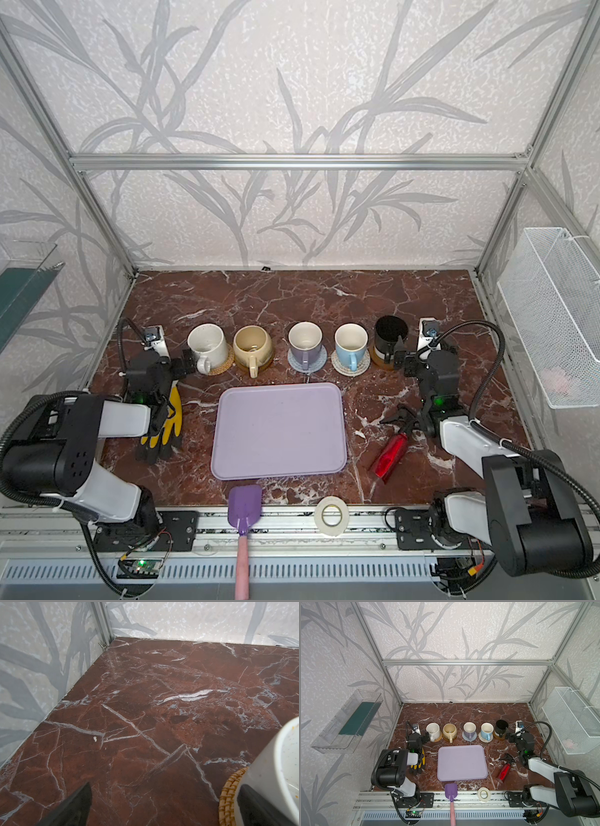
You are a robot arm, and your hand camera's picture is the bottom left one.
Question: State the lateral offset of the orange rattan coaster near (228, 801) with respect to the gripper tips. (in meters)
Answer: Right 0.064 meters.

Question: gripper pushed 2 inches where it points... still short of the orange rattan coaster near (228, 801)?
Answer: No.

